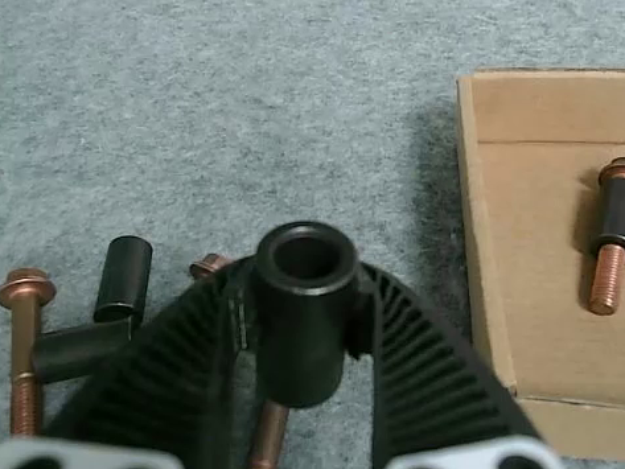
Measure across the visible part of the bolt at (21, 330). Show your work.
Physical span ≈ 6.1 cm
Opposite edges: (11, 432), (28, 268)
Apparent span = √((28 - 11)² + (432 - 268)²) = 165 px
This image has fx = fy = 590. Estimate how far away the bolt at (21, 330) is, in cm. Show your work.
Distance from the camera = focal length · physical span / apparent span = 590 · 6.1 / 165 = 21.8 cm
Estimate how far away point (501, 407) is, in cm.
8.5
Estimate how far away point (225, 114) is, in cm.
32.4
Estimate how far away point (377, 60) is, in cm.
35.6
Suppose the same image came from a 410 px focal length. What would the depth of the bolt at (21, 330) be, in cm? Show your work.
Distance from the camera = focal length · physical span / apparent span = 410 · 6.1 / 165 = 15.2 cm
